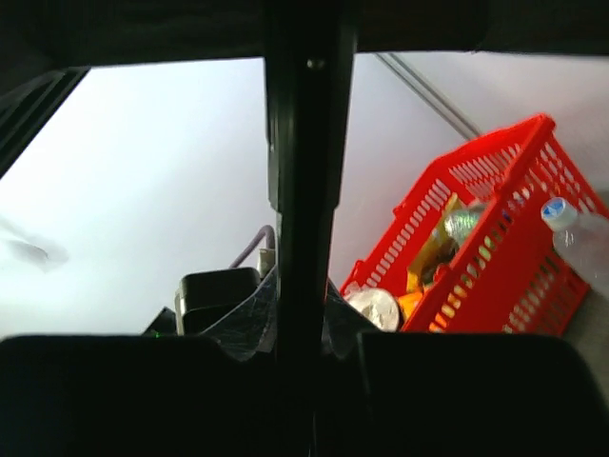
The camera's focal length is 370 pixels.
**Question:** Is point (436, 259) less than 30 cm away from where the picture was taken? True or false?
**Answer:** False.

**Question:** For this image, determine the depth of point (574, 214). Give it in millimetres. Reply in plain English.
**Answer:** In this image, the depth of point (574, 214) is roughly 425 mm.

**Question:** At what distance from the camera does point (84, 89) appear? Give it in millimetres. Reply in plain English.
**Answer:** Point (84, 89) sits 748 mm from the camera.

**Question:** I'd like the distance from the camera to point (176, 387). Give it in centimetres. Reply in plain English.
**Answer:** Point (176, 387) is at a depth of 3.5 cm.

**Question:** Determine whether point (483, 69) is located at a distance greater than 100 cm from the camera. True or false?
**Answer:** False.

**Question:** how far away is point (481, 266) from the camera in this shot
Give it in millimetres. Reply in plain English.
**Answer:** The distance from the camera to point (481, 266) is 504 mm.

